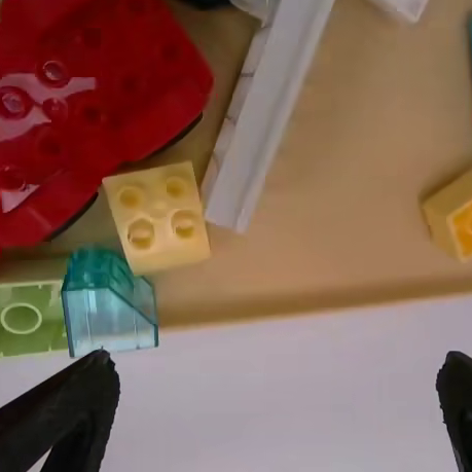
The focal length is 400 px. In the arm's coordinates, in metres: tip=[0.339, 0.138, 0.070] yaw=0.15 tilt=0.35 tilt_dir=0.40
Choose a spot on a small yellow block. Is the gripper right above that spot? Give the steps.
Small yellow block: pixel (156, 209)
Where the gripper would land: (211, 247)
Offset right in the picture ≈ -0.019 m
Offset up in the picture ≈ 0.019 m
Picture right, in the arm's axes = (cos(yaw), sin(yaw)) = (cos(0.15), sin(0.15)) = (0.989, 0.149)
Picture up, in the arm's axes = (-sin(yaw), cos(yaw)) = (-0.149, 0.989)
Move = offset right · picture right + offset up · picture up = -0.019 · (0.989, 0.149) + 0.019 · (-0.149, 0.989) = (-0.022, 0.016) m
Goal = tip + move = (0.339, 0.138) + (-0.022, 0.016) = (0.317, 0.154) m
Length of the move = √((-0.022)² + 0.016²) = 0.027 m
Lined up (within 0.02 m)? 0.027 ≥ 0.02, so no
